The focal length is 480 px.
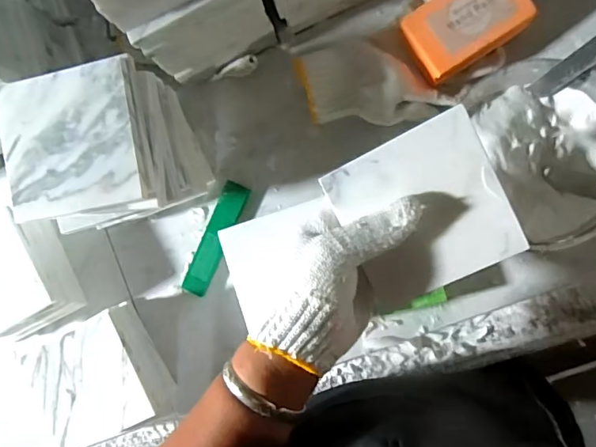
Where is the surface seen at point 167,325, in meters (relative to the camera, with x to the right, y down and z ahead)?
(-0.132, 0.103, 0.477)

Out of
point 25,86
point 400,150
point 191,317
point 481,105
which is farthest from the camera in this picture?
point 191,317

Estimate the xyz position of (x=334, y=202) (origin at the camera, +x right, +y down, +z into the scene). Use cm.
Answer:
(2.4, -1.3, 32.8)

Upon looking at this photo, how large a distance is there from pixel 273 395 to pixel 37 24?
395 mm

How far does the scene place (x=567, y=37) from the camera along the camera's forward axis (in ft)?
1.431

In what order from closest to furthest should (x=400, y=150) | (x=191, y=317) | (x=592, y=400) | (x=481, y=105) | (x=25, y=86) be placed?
(x=400, y=150)
(x=25, y=86)
(x=481, y=105)
(x=191, y=317)
(x=592, y=400)

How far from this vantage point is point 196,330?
0.467 metres

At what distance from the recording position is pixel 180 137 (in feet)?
1.464

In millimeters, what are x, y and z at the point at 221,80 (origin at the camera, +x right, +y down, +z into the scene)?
(-74, -137, 478)

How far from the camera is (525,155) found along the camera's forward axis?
16.21 inches

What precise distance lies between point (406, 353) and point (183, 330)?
218 millimetres

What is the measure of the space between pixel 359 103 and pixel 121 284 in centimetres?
29.2

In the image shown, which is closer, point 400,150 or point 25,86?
point 400,150

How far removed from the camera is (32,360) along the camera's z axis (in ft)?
1.413

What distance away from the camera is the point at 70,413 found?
1.391 ft

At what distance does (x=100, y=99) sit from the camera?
1.136 feet

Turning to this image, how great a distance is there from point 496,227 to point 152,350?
337 mm

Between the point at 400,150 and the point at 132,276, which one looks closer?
the point at 400,150

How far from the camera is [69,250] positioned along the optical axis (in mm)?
492

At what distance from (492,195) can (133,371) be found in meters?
0.328

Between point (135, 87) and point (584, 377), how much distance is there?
4.094ft

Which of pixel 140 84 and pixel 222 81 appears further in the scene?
pixel 222 81

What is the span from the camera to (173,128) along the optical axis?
441 mm
